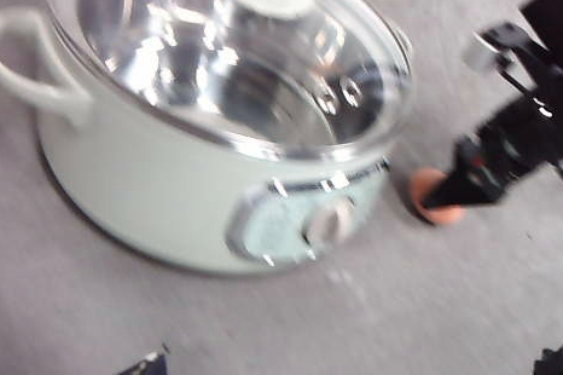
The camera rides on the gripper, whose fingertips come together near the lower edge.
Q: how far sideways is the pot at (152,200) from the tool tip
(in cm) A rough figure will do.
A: left: 12
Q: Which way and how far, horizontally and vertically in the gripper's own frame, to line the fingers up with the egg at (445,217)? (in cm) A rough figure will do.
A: right: 9 and down: 7
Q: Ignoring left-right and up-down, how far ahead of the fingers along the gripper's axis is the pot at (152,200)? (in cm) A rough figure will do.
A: 20
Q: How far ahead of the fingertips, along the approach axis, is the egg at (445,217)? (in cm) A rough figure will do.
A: 39
